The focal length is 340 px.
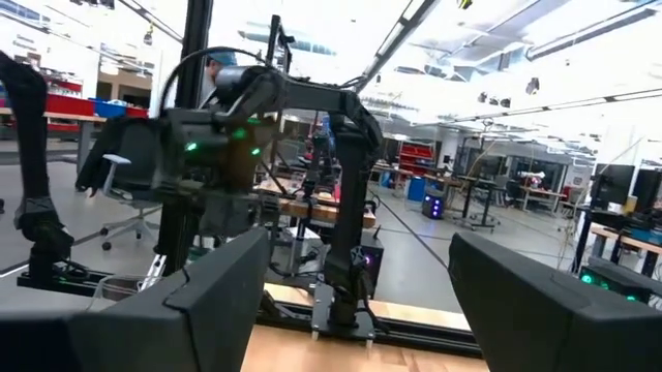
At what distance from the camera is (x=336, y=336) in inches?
25.59

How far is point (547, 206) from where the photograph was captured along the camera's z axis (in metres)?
5.57

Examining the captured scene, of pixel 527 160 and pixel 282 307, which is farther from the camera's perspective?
pixel 527 160

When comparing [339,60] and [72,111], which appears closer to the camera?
[72,111]

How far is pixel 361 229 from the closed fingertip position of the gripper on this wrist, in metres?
0.54

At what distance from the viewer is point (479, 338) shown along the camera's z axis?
88mm

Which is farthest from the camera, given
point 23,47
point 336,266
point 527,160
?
point 527,160

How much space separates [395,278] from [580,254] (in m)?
1.96

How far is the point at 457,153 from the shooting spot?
18.527ft

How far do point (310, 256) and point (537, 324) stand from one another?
2919mm

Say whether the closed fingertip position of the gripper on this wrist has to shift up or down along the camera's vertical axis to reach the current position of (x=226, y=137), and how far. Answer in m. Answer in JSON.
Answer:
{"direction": "up", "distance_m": 0.071}

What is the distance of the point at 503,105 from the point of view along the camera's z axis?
5214 millimetres

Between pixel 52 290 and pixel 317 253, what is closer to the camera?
pixel 52 290

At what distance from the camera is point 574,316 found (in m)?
0.06

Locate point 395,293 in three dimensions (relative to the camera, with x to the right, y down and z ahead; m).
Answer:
(0.574, 0.957, 2.909)

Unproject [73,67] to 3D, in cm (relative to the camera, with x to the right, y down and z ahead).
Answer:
(-360.8, -163.8, 471.0)

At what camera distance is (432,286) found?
3.17m

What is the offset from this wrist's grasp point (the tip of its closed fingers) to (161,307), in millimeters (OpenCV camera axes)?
(-39, 3, -52)

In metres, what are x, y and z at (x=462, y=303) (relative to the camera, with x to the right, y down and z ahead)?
(0.038, 0.034, 0.095)

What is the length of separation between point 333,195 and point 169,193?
1.69 meters

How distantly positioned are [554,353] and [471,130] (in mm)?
5999

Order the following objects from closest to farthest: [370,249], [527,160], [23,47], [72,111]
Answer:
[370,249] < [72,111] < [23,47] < [527,160]

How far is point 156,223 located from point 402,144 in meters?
4.00

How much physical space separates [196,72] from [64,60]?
5.56 meters

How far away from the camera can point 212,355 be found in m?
0.07

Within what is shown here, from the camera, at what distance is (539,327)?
66 millimetres

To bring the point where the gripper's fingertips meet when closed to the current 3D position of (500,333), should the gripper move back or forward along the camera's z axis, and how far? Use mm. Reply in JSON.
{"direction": "back", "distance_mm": 30}
